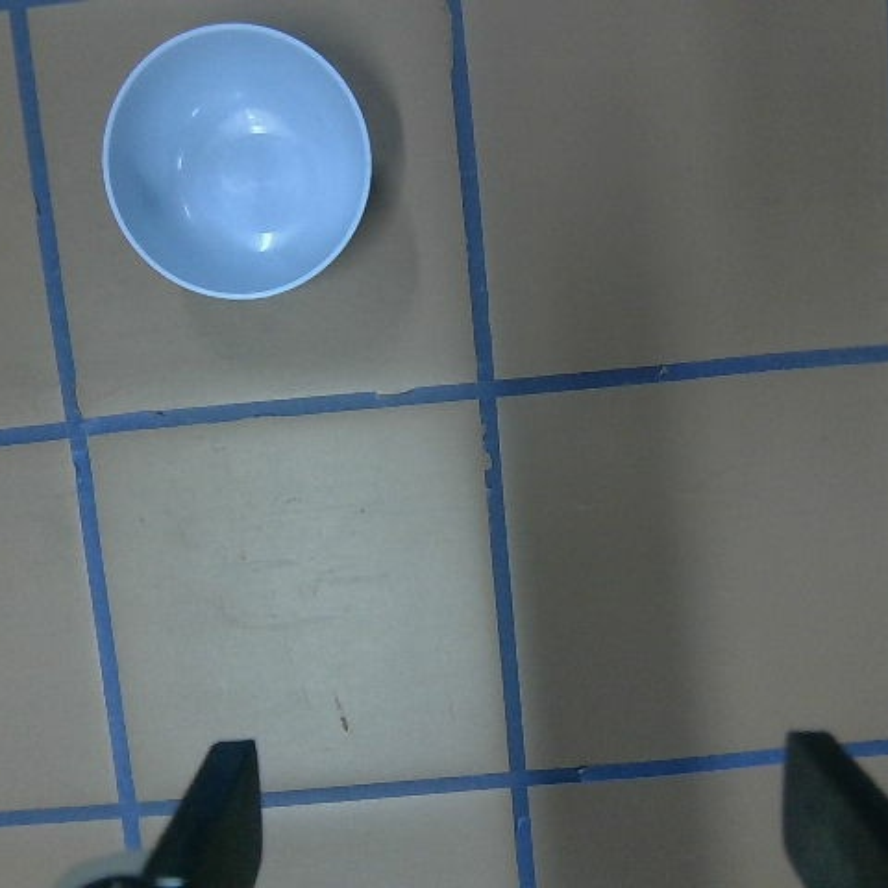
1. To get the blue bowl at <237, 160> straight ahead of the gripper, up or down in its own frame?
Up.
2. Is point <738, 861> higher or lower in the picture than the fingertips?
Lower.
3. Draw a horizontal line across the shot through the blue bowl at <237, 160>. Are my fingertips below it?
Yes.
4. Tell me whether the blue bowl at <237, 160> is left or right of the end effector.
Left.
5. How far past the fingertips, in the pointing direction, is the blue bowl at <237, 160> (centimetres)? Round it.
33 cm.
